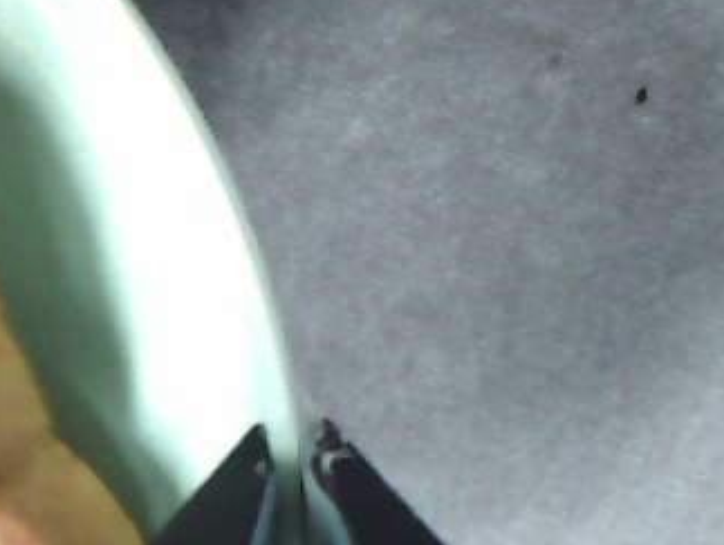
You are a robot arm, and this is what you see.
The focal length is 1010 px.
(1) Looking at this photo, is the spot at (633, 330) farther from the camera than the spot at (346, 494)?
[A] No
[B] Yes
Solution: B
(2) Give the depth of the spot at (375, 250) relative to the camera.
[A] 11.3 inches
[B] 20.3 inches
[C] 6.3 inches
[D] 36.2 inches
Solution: A
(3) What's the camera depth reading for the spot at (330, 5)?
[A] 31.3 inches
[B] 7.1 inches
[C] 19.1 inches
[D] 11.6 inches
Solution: D
